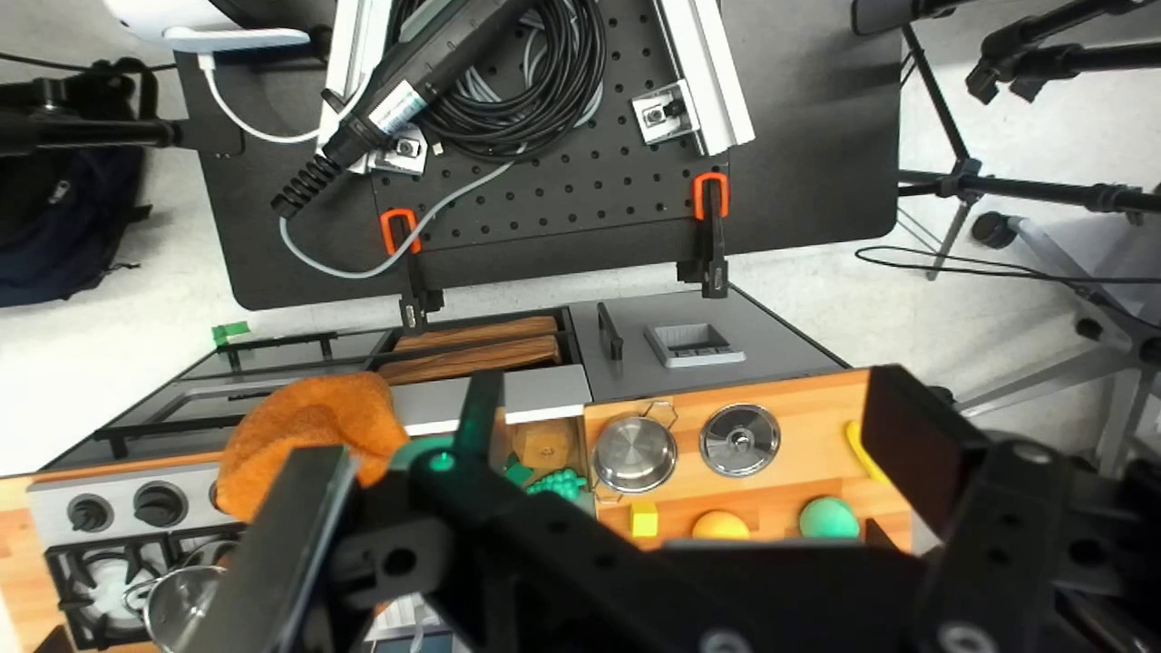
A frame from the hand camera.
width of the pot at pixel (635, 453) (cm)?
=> 9.9
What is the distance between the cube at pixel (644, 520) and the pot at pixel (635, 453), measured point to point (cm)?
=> 8.3
